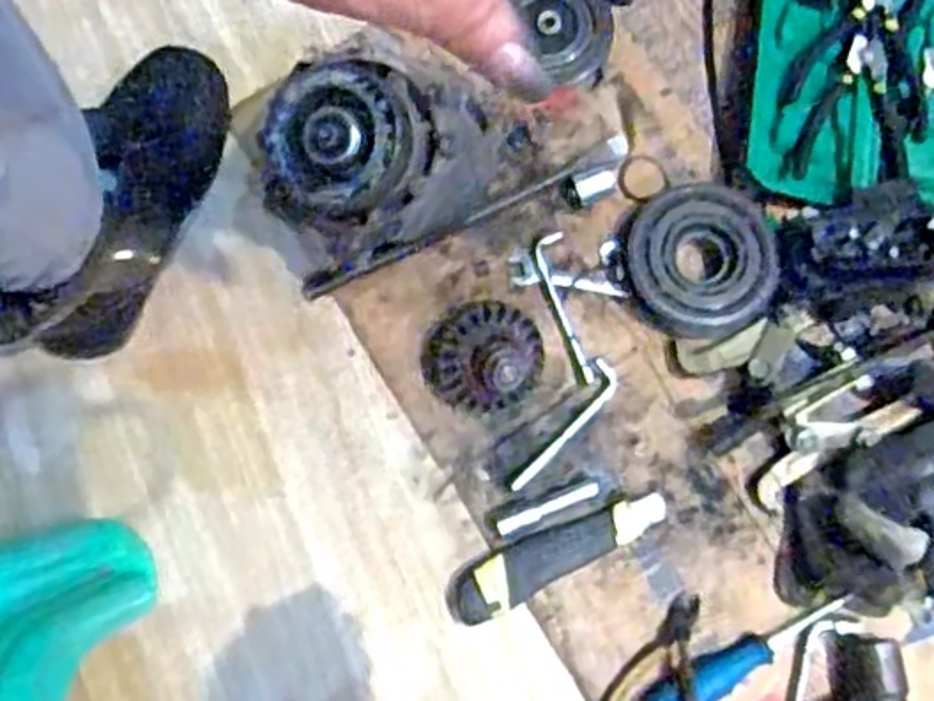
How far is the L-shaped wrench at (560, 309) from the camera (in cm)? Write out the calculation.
Opposite edges: (546, 232), (579, 388)
True size parallel to the image plane ≈ 12.0 cm
Apparent size = √((579 − 546)² + (388 − 232)²) = 159 px
Focal length ≈ 1010 px
Depth = focal length × true size ÷ apparent size = 1010 × 12.0 ÷ 159 = 76.2 cm
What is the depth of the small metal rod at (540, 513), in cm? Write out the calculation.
Opposite edges: (494, 528), (601, 489)
True size parallel to the image plane ≈ 8.1 cm
Apparent size = √((601 − 494)² + (528 − 489)²) = 114 px
Depth = focal length × true size ÷ apparent size = 1010 × 8.1 ÷ 114 = 71.8 cm
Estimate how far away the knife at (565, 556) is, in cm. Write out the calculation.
Opposite edges: (447, 607), (663, 499)
True size parallel to the image plane ≈ 17.1 cm
Apparent size = √((663 − 447)² + (607 − 499)²) = 241 px
Depth = focal length × true size ÷ apparent size = 1010 × 17.1 ÷ 241 = 71.7 cm
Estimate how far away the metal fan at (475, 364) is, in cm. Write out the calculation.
Opposite edges: (419, 357), (545, 357)
True size parallel to the image plane ≈ 9.0 cm
Apparent size = 545 − 419 = 126 px
Depth = focal length × true size ÷ apparent size = 1010 × 9.0 ÷ 126 = 72.1 cm
